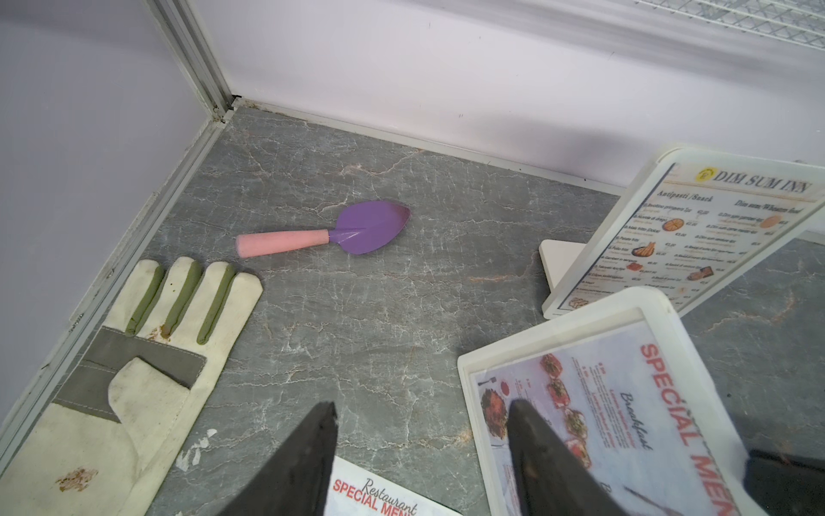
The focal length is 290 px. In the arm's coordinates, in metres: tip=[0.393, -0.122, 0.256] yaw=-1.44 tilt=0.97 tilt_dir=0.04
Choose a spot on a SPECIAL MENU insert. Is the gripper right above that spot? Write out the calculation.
SPECIAL MENU insert: pixel (580, 402)
Going straight down, the gripper lands at: (386, 420)
Gap right in the image ≈ 0.119 m
Gap up in the image ≈ 0.010 m
Image right, in the arm's axes = (cos(yaw), sin(yaw)) = (cos(-1.44), sin(-1.44)) = (0.130, -0.991)
Image up, in the arm's axes = (-sin(yaw), cos(yaw)) = (0.991, 0.130)
Move = gap right * image right + gap up * image up = 0.119 * (0.130, -0.991) + 0.010 * (0.991, 0.130) = (0.025, -0.117) m
Target = tip + move = (0.393, -0.122) + (0.025, -0.117) = (0.418, -0.239) m
Distance to move = sqrt(0.025^2 + (-0.117)^2) = 0.120 m
Lined up (within 0.02 m)? 0.120 >= 0.02, so no
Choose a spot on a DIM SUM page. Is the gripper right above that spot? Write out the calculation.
DIM SUM page: pixel (714, 231)
Going straight down, the gripper lands at: (386, 420)
Gap right in the image ≈ 0.286 m
Gap up in the image ≈ 0.141 m
Image right, in the arm's axes = (cos(yaw), sin(yaw)) = (cos(-1.44), sin(-1.44)) = (0.130, -0.991)
Image up, in the arm's axes = (-sin(yaw), cos(yaw)) = (0.991, 0.130)
Move = gap right * image right + gap up * image up = 0.286 * (0.130, -0.991) + 0.141 * (0.991, 0.130) = (0.177, -0.265) m
Target = tip + move = (0.393, -0.122) + (0.177, -0.265) = (0.570, -0.387) m
Distance to move = sqrt(0.177^2 + (-0.265)^2) = 0.319 m
Lined up (within 0.02 m)? 0.319 >= 0.02, so no
